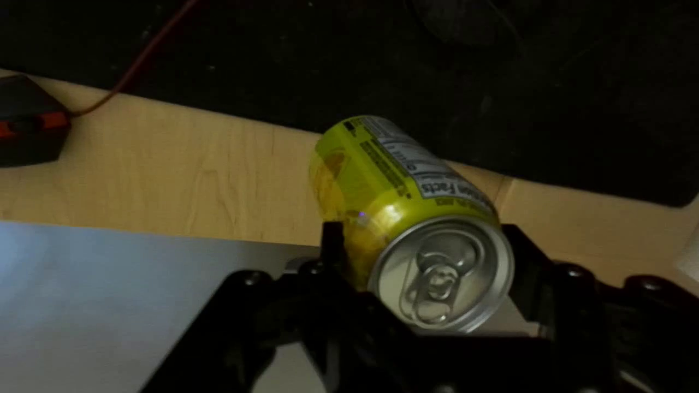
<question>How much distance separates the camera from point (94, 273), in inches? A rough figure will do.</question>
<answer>30 in.</answer>
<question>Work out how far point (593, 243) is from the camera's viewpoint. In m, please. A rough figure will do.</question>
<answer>0.46 m.</answer>
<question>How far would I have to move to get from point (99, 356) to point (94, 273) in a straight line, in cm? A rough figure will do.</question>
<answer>18 cm.</answer>
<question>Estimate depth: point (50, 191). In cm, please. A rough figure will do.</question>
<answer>35 cm.</answer>
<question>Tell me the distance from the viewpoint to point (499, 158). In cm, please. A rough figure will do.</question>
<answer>40 cm.</answer>
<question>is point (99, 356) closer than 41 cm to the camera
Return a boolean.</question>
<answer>False</answer>
